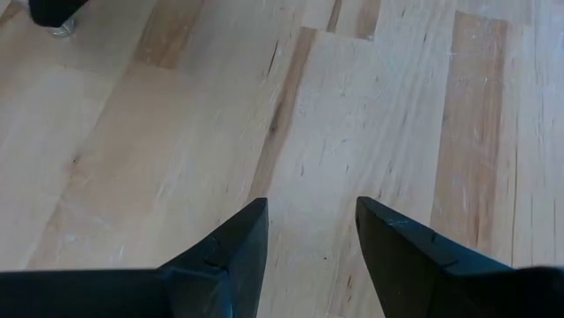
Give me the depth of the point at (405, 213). about 13.6 cm
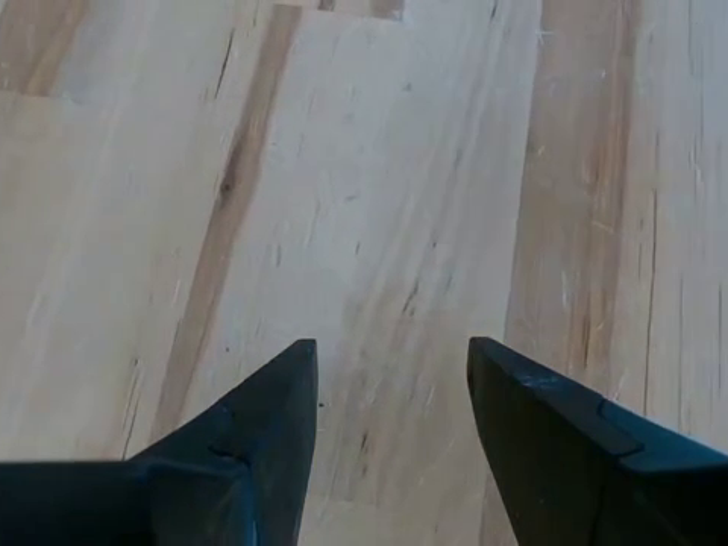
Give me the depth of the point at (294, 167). about 14.6 cm
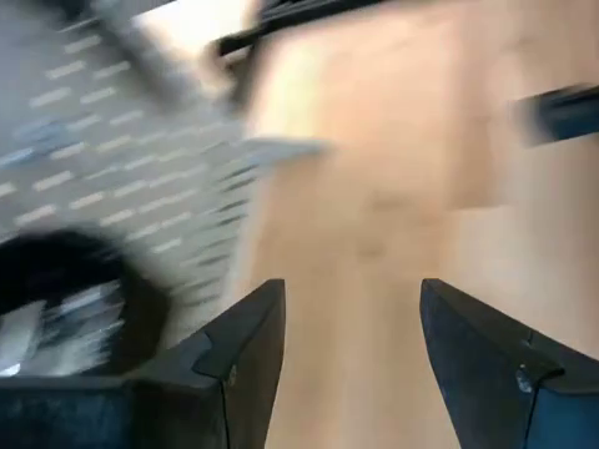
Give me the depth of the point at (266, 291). about 9.6 cm
